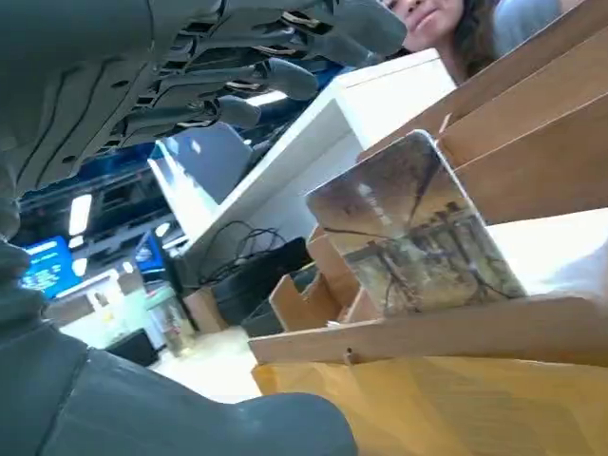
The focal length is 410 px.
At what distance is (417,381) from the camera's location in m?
0.129

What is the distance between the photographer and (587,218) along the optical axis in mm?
128

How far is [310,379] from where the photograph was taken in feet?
0.606

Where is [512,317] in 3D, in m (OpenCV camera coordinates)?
(0.050, 0.022, 0.096)

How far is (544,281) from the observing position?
0.108 metres

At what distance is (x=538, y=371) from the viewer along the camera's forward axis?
0.095 m

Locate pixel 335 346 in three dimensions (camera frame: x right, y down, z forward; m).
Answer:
(0.013, 0.047, 0.160)

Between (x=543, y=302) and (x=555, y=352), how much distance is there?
13 mm

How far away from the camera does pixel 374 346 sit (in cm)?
14.1

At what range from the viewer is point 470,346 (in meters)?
0.109

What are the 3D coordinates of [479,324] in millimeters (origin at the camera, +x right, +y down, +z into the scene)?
(46, 25, 104)

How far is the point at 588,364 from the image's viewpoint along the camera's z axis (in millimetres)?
86

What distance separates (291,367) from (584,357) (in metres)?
0.136

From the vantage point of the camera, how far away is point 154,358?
2.858 feet
